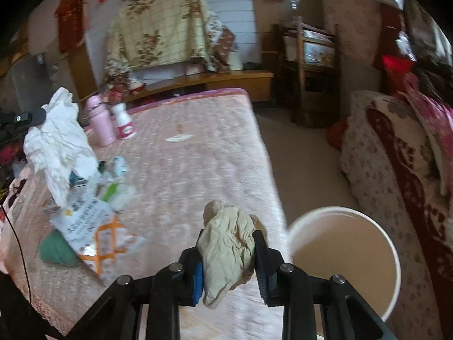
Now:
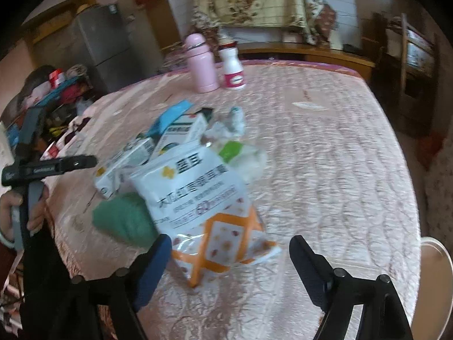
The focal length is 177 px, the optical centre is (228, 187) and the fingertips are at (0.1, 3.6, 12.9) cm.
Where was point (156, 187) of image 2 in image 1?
[64, 222]
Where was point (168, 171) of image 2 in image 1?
[68, 211]
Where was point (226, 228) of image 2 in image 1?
[103, 235]
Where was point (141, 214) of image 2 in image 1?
[62, 241]
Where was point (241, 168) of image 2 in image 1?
[116, 200]
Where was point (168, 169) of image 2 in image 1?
[68, 211]
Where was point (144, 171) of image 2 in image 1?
[55, 215]
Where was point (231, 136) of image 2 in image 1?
[113, 180]
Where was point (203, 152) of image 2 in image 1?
[85, 196]
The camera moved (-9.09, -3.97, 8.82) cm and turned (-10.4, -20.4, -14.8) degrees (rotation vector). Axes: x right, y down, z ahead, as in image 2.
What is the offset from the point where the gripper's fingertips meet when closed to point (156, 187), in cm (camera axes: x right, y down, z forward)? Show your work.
Match in image 1: (64, 222)
Lens distortion: too large to triangulate
Depth by eye ~ 13.3 cm
Right of the camera ~ -5.8 cm
Down from the camera ~ 0.0 cm
From the fingertips = (right, down, depth) - fingertips = (-5.8, 0.0, 13.3) - (0.1, 3.6, 12.9) = (-5.9, -3.6, 0.4) cm
Would closing now pinch that exact spot? no
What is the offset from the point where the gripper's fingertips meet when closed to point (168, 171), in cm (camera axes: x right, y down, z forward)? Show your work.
Match in image 1: (68, 211)
Lens distortion: too large to triangulate
Depth by eye ~ 13.9 cm
Right of the camera ~ -5.0 cm
Down from the camera ~ -1.3 cm
From the fingertips = (right, down, depth) - fingertips = (-5.0, -1.3, 13.9) - (0.1, 3.6, 12.9) = (-5.1, -4.9, 1.0) cm
Would closing now pinch that exact spot? no
